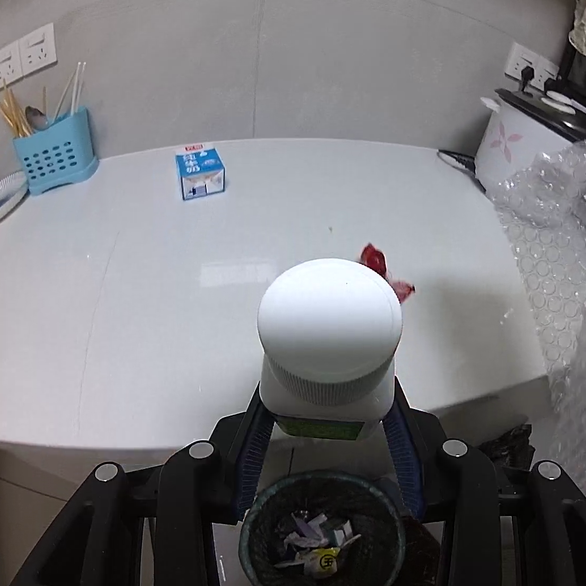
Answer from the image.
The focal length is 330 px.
The distance from the blue-and-white milk carton at (200, 171) to the white bottle at (329, 335) is 42 cm.
Measured from the camera, the blue-and-white milk carton is 40 cm away.
A gripper closing on the white bottle needs an opening of about 3 cm.
Comparing the counter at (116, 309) with the white bottle, the nearer to the camera is the white bottle.
